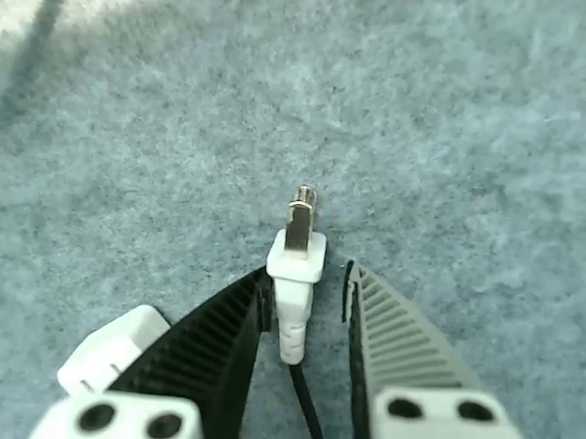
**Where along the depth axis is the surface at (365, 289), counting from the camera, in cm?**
about 11.1 centimetres

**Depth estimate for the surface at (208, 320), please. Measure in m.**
about 0.102 metres

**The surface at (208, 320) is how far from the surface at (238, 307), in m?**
about 0.010 metres

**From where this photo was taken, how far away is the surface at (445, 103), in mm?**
about 112 millimetres

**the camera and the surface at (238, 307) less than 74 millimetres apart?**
no

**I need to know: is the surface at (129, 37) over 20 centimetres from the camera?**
no

